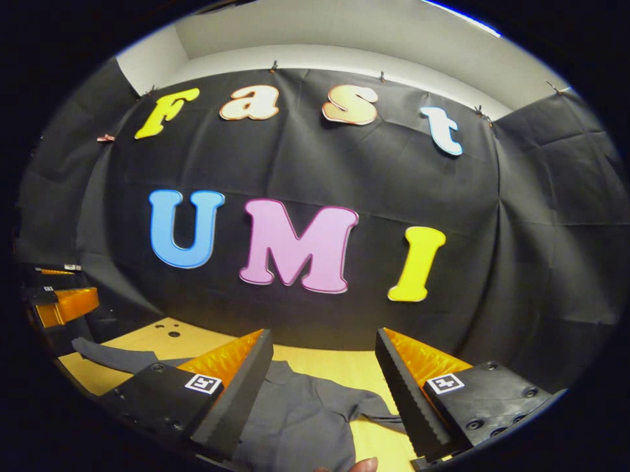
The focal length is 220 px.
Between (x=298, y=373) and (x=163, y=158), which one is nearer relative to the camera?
(x=298, y=373)

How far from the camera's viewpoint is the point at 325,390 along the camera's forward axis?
440 millimetres

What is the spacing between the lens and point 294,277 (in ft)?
2.226

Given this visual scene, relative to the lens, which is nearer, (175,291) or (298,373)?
(298,373)

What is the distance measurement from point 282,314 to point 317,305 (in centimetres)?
13.9

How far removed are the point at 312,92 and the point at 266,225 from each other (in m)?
0.640

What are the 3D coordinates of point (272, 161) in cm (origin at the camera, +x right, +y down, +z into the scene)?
(-14.5, -28.3, 65.8)

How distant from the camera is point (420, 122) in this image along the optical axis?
671 mm

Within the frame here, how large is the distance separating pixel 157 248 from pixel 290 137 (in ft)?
2.177

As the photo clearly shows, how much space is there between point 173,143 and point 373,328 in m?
1.142

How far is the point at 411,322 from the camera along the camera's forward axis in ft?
2.342

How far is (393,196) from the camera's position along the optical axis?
66.5 centimetres

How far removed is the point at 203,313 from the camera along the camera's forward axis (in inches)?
28.33

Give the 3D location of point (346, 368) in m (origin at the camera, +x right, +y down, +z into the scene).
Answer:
(0.110, 0.543, 0.614)

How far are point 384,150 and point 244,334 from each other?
969 millimetres

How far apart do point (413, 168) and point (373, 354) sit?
848mm

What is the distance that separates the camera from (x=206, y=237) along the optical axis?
0.661 m

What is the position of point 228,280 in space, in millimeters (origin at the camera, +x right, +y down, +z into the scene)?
(-309, 175, 687)

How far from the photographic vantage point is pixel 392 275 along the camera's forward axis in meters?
0.681

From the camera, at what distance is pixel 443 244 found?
2.207ft
